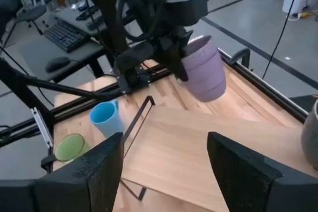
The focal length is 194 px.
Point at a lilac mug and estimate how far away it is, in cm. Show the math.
Pixel: (202, 68)
Opposite edges: (198, 36), (207, 102)
Size in pixels = sqrt((207 - 198)^2 + (102 - 36)^2) = 67 px
True size: about 12.3 cm
Distance from the camera = focal length * true size / size in pixels = 194 * 12.3 / 67 = 35.6 cm
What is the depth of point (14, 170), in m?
1.696
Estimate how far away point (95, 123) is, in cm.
57.6
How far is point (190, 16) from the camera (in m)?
0.256
